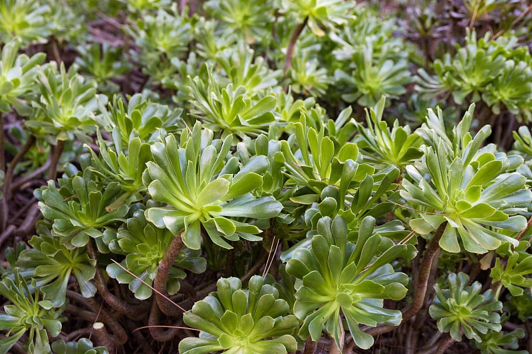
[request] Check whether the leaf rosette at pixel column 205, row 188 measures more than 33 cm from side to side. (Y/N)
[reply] N
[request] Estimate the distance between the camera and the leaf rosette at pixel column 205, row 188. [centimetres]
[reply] 78.8 cm, roughly.
